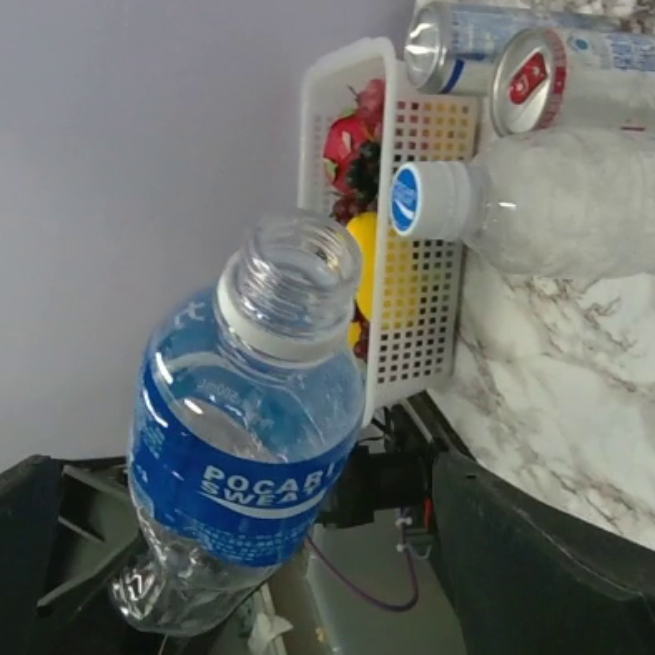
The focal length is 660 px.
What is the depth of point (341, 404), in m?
0.169
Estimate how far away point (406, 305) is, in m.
0.599
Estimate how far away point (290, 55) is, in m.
0.728
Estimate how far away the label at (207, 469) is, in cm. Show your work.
Actual size ~ 5.4 cm
Edges: (133, 446), (319, 504)
Size in pixels = sqrt((319 - 133)**2 + (504 - 446)**2) = 195 px
Distance = focal length * actual size / size in pixels = 660 * 5.4 / 195 = 18.3 cm
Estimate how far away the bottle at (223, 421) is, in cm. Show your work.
Actual size ~ 5.7 cm
Edges: (137, 408), (354, 441)
Size in pixels = sqrt((354 - 137)**2 + (441 - 408)**2) = 219 px
Distance = focal length * actual size / size in pixels = 660 * 5.7 / 219 = 17.2 cm
